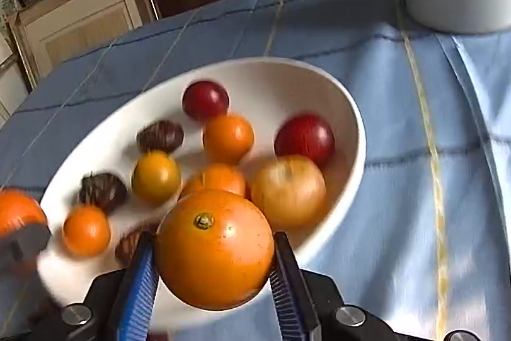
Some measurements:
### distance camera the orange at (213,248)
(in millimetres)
98 millimetres.

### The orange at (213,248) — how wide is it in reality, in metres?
Close to 0.033 metres.

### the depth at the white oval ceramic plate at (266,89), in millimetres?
Depth: 330 millimetres.

